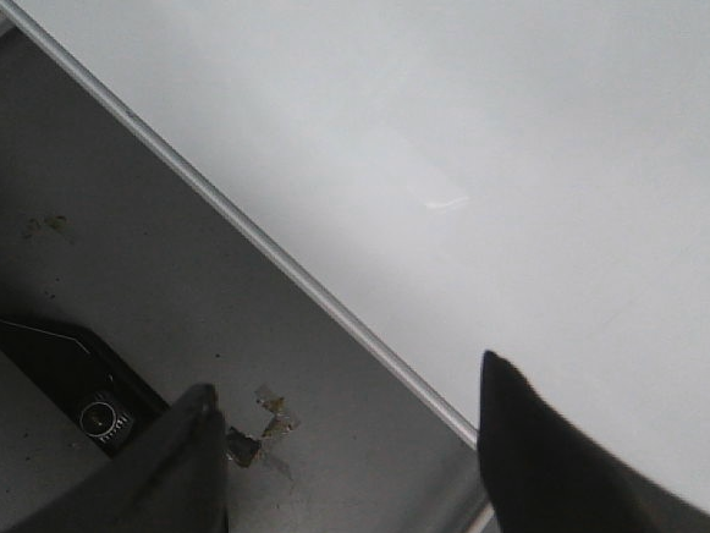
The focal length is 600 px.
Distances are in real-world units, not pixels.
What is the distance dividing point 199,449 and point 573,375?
33.3 cm

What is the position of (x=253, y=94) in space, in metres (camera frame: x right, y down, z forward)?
(-0.067, -0.114, 0.398)

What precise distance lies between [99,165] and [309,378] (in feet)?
1.657

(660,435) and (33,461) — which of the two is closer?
(660,435)

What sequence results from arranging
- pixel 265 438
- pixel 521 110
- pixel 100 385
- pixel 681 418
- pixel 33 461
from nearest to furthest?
1. pixel 521 110
2. pixel 681 418
3. pixel 33 461
4. pixel 100 385
5. pixel 265 438

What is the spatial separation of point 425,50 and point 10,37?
3.232 ft

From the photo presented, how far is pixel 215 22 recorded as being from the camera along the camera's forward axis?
384mm

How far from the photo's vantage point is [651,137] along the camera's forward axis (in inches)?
11.37

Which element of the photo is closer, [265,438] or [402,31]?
[402,31]

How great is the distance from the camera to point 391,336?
44.8 centimetres

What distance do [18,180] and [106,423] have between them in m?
0.457

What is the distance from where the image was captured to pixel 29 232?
0.975 m

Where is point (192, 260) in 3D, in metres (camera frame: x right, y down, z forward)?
(-0.274, -0.009, 1.007)

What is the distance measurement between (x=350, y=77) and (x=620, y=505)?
12.57 inches

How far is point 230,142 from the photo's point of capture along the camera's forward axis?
0.429m

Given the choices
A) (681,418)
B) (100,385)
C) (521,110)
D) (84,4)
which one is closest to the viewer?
(521,110)

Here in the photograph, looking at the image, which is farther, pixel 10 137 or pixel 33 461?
pixel 10 137

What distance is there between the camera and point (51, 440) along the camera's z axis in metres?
0.720

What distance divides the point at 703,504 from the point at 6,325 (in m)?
0.857

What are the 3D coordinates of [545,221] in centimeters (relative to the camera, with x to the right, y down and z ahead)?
(10.8, -2.5, 33.9)

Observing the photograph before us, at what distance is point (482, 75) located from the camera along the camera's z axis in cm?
31.5

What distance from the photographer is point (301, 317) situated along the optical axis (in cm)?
101.4

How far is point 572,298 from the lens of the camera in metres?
0.356
